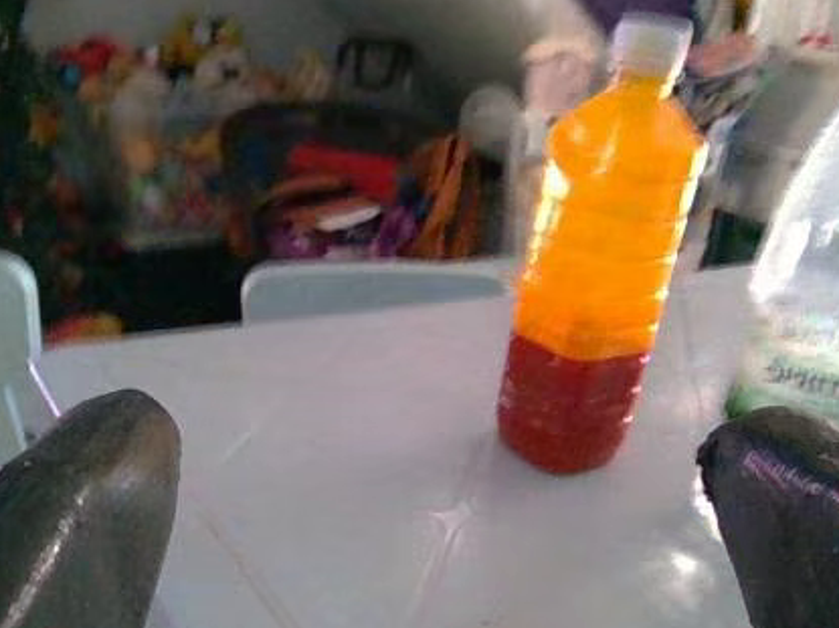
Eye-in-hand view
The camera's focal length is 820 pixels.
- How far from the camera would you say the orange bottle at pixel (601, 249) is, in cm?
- 34 cm
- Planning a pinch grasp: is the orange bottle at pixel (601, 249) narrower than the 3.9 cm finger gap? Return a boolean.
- false
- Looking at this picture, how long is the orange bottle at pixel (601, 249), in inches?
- 8 in
